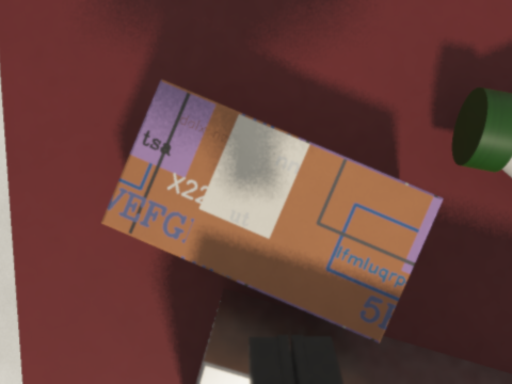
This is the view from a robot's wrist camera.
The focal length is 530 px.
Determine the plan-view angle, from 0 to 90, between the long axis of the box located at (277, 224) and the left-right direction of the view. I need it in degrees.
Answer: approx. 23 degrees
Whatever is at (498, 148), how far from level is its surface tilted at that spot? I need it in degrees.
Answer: approx. 32 degrees
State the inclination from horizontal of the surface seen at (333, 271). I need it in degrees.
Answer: approx. 0 degrees
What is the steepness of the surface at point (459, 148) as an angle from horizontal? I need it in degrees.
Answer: approx. 90 degrees
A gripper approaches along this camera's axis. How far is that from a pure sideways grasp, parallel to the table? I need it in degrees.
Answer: approx. 89 degrees
